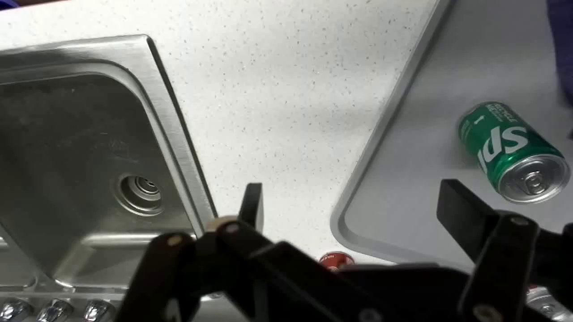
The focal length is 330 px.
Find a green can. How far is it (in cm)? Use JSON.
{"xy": [524, 166], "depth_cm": 27.2}
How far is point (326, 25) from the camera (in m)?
0.33
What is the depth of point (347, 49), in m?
0.34
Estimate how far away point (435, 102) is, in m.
0.36
